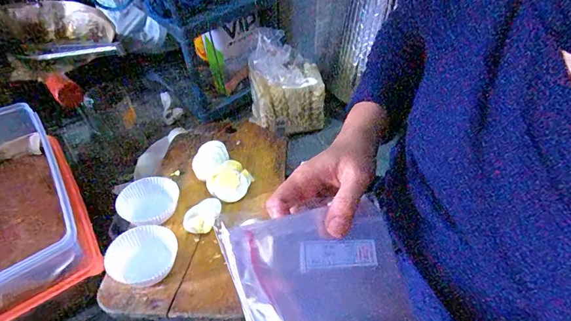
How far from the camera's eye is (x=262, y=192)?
468 millimetres

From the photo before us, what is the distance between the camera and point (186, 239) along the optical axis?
0.42m

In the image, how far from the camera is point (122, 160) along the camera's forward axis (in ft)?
2.22

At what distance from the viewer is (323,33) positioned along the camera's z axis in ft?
2.41

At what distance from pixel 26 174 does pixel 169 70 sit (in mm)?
305

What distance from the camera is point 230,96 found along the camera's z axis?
2.470 ft

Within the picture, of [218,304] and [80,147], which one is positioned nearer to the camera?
[218,304]

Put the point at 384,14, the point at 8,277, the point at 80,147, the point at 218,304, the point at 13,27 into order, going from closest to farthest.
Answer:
the point at 218,304 < the point at 8,277 < the point at 384,14 < the point at 80,147 < the point at 13,27

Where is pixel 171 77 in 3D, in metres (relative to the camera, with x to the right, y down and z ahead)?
(-0.224, -0.163, 0.734)

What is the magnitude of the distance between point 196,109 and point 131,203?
1.161ft

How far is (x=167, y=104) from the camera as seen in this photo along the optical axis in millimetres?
740

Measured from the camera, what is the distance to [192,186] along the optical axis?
1.575 ft

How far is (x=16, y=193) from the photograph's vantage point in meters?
0.56

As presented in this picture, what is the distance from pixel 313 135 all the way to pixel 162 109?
0.30 metres

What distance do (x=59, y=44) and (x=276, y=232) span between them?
31.15 inches

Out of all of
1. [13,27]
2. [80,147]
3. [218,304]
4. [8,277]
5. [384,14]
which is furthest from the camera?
[13,27]

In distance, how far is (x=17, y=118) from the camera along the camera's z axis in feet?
1.92

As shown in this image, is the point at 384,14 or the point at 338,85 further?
the point at 338,85

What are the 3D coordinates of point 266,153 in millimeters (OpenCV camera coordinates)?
(-27, -10, 525)

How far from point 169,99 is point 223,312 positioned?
1.639 ft

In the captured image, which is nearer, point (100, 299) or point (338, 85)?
point (100, 299)

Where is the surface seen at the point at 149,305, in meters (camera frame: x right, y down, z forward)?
(-0.131, 0.140, 0.358)

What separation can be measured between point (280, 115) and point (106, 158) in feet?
1.06
